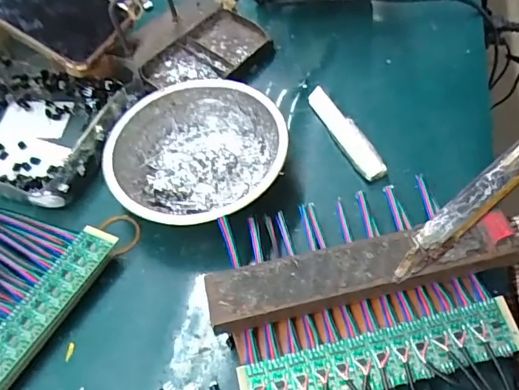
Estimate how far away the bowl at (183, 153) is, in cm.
36.2
